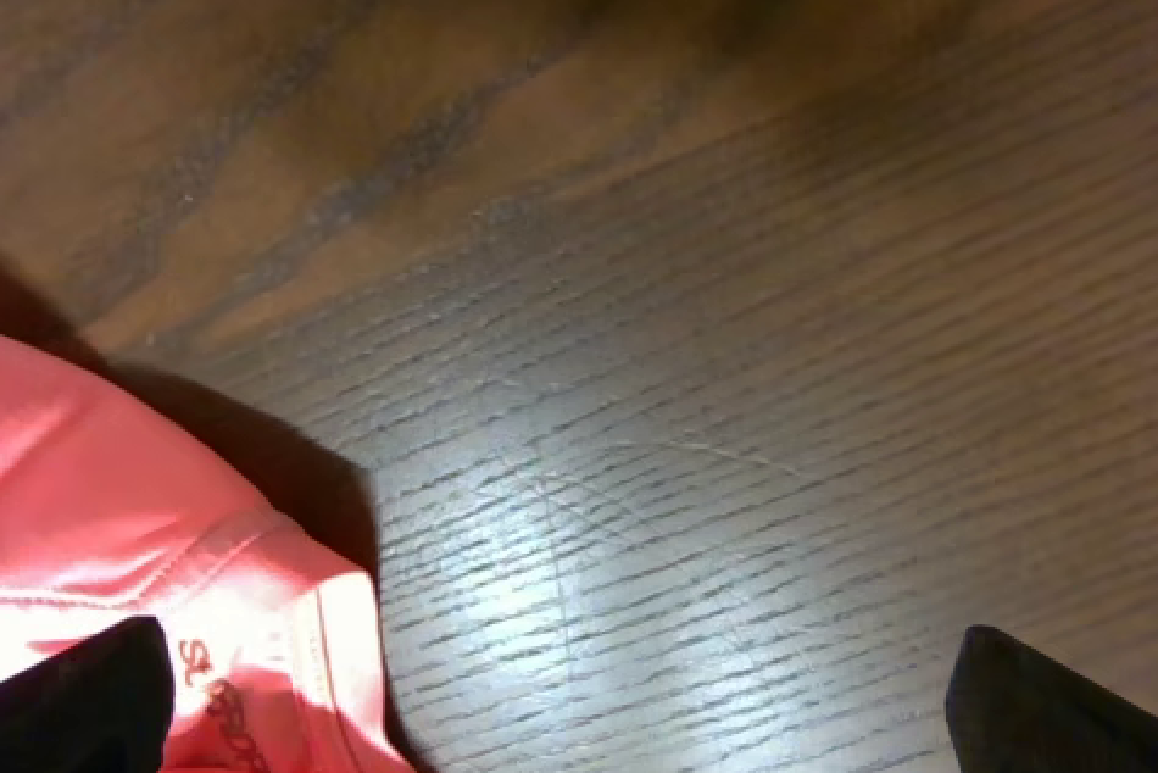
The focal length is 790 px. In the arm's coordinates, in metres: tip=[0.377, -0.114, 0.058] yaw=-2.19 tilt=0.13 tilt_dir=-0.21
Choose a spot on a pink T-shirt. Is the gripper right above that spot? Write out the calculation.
Pink T-shirt: at (15, 513)
Spot straight below the gripper: (578, 466)
Error right in the image ≈ -0.099 m
Error up in the image ≈ -0.001 m
Image right, in the arm's axes = (cos(yaw), sin(yaw)) = (cos(-2.19), sin(-2.19)) = (-0.580, -0.814)
Image up, in the arm's axes = (-sin(yaw), cos(yaw)) = (0.814, -0.580)
Move = error right × image right + error up × image up = -0.099 × (-0.580, -0.814) + (-0.001) × (0.814, -0.580) = (0.057, 0.081) m
Target = tip + move = (0.377, -0.114) + (0.057, 0.081) = (0.434, -0.033) m
Distance to move = √(0.057² + 0.081²) = 0.099 m
Lined up (within 0.02 m)? 0.099 ≥ 0.02, so no
